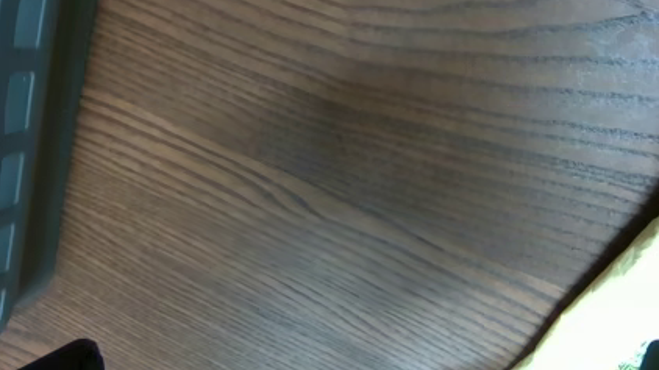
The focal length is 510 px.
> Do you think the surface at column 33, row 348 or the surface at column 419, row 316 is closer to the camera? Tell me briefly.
Closer: the surface at column 419, row 316
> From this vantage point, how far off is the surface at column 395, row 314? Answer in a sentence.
The camera is 25.0cm from the surface at column 395, row 314.
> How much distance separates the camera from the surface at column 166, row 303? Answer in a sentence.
It's about 28.7cm away.
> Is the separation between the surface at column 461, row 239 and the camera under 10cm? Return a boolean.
False
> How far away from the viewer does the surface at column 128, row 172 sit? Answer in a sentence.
It's 27.5cm away.
